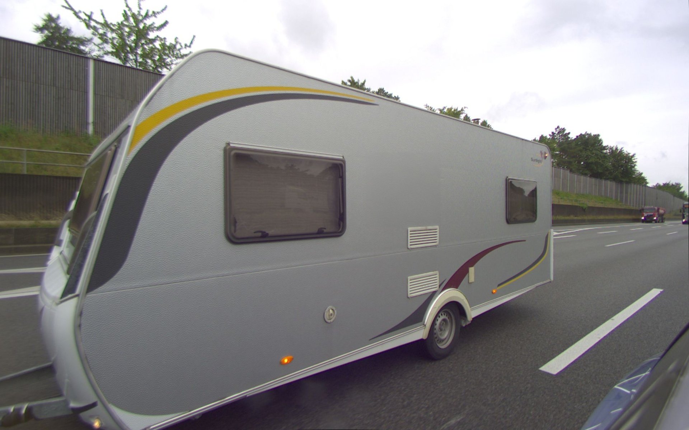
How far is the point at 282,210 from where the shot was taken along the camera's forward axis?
2.34m

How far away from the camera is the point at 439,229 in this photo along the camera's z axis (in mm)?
3499

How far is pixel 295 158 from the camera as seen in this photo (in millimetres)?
2448

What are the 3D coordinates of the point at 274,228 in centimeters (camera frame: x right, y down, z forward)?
(-42, 11, 231)

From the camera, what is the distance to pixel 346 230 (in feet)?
9.06

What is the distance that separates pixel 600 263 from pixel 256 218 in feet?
39.4

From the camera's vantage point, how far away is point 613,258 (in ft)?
39.1

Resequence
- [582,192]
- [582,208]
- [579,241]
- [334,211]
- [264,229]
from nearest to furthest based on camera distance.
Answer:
[264,229] → [334,211] → [579,241] → [582,208] → [582,192]

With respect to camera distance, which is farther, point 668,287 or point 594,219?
point 594,219

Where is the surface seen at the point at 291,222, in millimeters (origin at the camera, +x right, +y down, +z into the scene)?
(-328, 75, 2416)

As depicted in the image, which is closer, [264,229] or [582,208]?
[264,229]

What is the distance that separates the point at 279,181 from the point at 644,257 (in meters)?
14.7

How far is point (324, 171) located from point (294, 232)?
51 cm

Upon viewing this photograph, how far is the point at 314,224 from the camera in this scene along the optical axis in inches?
98.6

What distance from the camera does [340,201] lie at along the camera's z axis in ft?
9.22

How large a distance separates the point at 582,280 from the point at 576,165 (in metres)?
75.3

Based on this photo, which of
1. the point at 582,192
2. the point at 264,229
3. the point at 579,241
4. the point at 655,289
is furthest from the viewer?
the point at 582,192

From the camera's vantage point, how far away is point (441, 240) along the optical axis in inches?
140

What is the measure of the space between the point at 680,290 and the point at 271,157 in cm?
866

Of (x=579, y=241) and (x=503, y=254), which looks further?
(x=579, y=241)

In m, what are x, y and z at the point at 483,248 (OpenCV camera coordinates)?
(1.65, 0.41, 4.09)

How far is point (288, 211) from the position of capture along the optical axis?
94.2 inches

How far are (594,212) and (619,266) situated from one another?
60412mm
